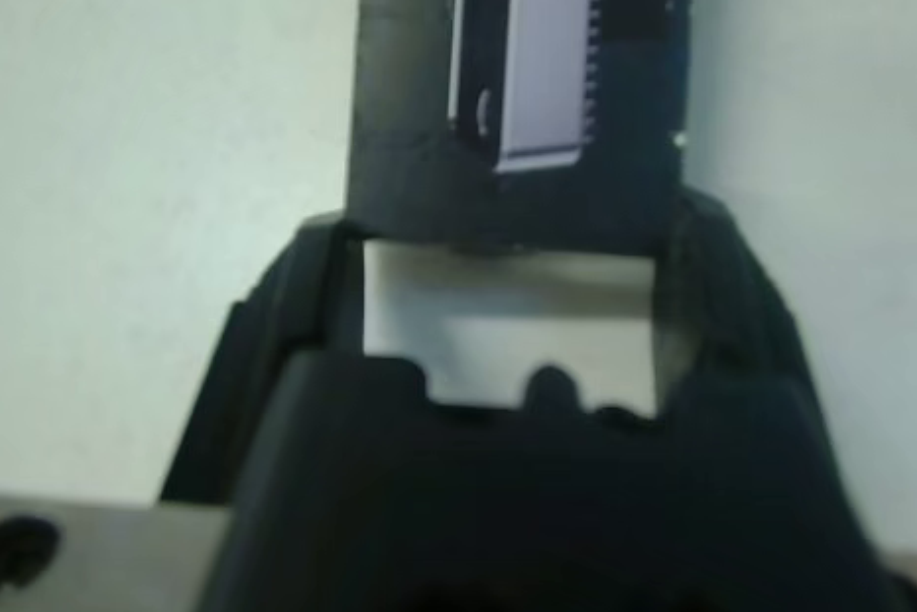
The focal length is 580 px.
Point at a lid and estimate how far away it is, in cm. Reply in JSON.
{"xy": [522, 0], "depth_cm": 9.6}
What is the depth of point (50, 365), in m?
0.124
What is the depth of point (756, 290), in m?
0.079
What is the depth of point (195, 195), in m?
0.131
